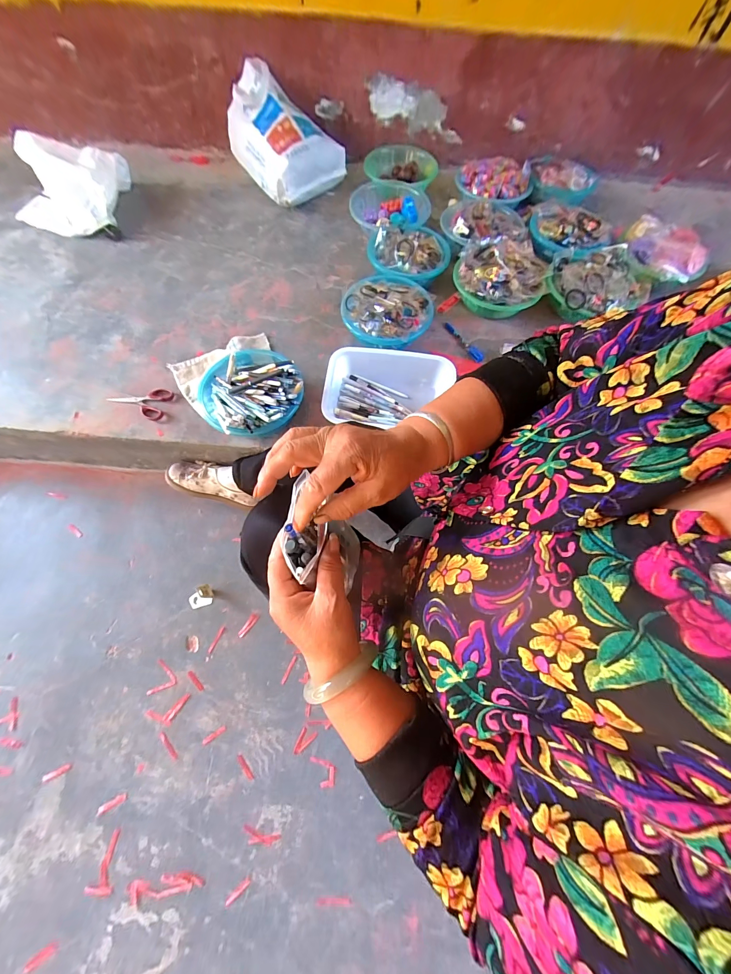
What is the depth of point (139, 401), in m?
0.78
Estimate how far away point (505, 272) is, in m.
0.84
